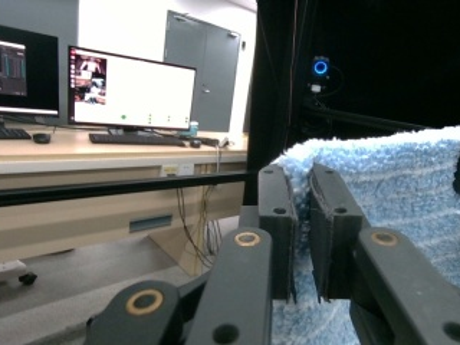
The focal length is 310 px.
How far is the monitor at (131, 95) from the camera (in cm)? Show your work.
Real size: about 59.9 cm
Opposite edges: (70, 85), (191, 106)
Size in pixels = sqrt((191 - 70)^2 + (106 - 85)^2) = 123 px
Depth = focal length * real size / size in pixels = 310 * 59.9 / 123 = 151.0 cm
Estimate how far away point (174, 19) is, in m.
4.26
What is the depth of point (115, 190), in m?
1.01
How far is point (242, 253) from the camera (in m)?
0.07
